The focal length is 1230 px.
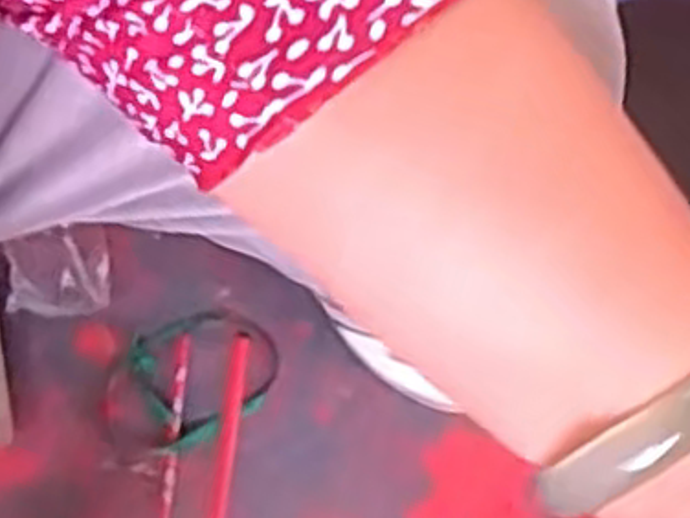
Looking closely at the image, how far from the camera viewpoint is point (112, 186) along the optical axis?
0.420 metres

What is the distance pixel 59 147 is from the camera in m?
0.416

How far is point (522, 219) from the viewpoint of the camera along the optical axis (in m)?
0.272

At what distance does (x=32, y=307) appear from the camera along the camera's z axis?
2.611 feet

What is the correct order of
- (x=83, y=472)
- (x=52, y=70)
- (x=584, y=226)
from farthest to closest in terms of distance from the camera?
(x=83, y=472) > (x=52, y=70) > (x=584, y=226)

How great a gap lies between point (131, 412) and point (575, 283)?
23.22 inches

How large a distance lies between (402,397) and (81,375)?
0.216 meters

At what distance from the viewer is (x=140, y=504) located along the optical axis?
2.667 feet

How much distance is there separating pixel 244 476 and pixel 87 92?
471 mm

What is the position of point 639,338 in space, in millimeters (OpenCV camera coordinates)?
(61, 17, 266)

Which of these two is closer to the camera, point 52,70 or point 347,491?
point 52,70

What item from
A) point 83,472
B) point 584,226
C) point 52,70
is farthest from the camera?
point 83,472

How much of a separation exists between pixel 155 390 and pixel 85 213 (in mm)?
401

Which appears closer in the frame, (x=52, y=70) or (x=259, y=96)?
(x=259, y=96)

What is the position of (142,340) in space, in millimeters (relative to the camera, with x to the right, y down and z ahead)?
(-138, 56, 828)

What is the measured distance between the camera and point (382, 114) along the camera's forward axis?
0.907 ft

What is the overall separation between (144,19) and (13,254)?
53.1 cm

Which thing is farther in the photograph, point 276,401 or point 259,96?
point 276,401

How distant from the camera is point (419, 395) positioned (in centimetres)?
83.0

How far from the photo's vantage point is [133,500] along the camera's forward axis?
0.813 meters

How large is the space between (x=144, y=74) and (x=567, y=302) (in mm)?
119

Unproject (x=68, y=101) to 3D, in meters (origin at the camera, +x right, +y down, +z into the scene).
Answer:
(-0.093, -0.053, 0.406)

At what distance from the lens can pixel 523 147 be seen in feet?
0.899
